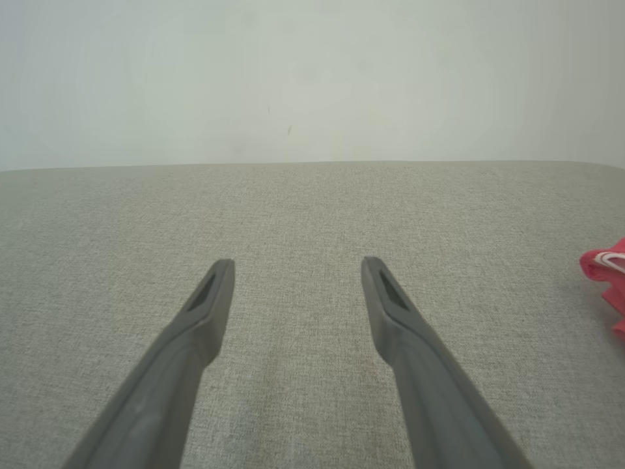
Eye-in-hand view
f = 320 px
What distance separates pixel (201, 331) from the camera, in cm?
Depth: 8.0 centimetres.
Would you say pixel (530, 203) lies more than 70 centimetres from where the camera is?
No
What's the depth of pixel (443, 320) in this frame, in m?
Depth: 0.192 metres.
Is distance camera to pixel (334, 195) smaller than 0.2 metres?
No
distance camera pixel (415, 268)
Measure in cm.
Close to 22.9 centimetres.
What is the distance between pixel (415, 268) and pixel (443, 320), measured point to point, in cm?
My estimate is 4.7 centimetres.
